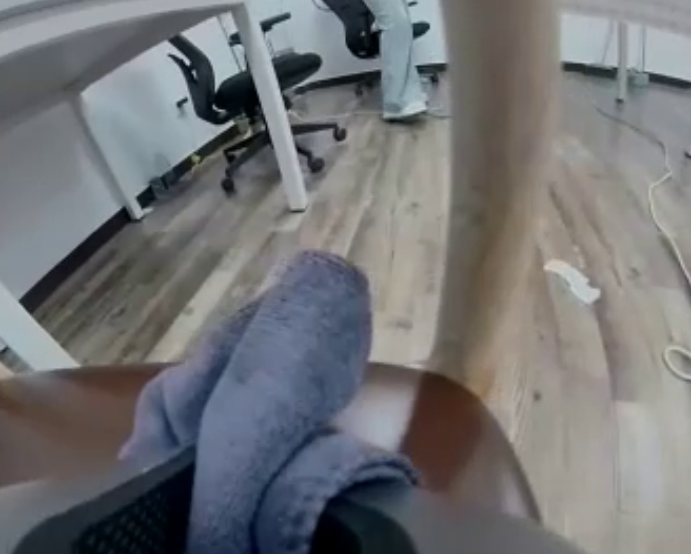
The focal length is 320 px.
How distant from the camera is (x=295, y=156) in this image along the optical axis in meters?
1.022

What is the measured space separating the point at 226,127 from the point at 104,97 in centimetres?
101.7

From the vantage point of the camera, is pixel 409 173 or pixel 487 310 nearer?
pixel 487 310

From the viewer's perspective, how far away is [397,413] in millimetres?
124

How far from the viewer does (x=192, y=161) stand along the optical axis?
177.2 cm

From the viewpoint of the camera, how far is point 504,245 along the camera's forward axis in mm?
91

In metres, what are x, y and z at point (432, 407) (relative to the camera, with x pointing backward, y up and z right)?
(-0.125, -0.050, 0.036)

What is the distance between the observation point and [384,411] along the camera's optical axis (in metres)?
0.125

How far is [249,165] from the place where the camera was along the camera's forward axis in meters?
1.615

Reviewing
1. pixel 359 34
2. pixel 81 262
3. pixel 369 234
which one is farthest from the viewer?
pixel 359 34

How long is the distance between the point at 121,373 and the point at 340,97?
112.28 inches

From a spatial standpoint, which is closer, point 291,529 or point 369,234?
point 291,529

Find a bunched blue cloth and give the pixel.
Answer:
(283, 359)

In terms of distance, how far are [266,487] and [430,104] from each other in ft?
7.481

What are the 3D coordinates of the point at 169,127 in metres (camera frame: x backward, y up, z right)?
(-1.563, 0.904, -0.956)

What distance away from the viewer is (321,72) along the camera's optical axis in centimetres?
299.5

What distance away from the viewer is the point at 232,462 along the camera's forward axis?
0.246 feet

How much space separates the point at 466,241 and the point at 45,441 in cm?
21.4
